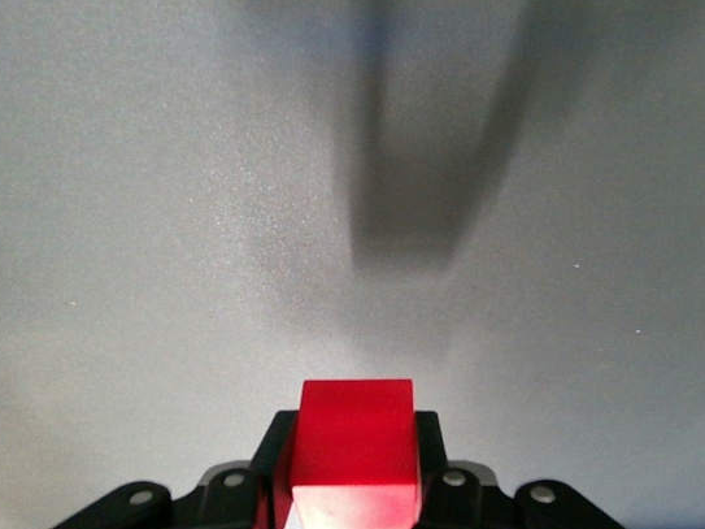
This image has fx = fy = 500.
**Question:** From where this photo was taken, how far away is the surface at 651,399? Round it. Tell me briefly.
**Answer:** The distance from the camera to the surface at 651,399 is 26 cm.

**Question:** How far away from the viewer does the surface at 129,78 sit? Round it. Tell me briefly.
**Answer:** Measured from the camera, the surface at 129,78 is 15 cm away.

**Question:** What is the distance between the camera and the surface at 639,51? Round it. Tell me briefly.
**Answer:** The camera is separated from the surface at 639,51 by 13 cm.

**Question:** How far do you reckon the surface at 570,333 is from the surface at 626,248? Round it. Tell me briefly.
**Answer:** Taking depth into account, the surface at 570,333 and the surface at 626,248 are 5 cm apart.

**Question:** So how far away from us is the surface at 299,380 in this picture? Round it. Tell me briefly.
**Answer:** The estimated depth of the surface at 299,380 from the camera is 25 cm.

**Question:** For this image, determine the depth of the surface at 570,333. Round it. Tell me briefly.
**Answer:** In this image, the depth of the surface at 570,333 is roughly 22 cm.

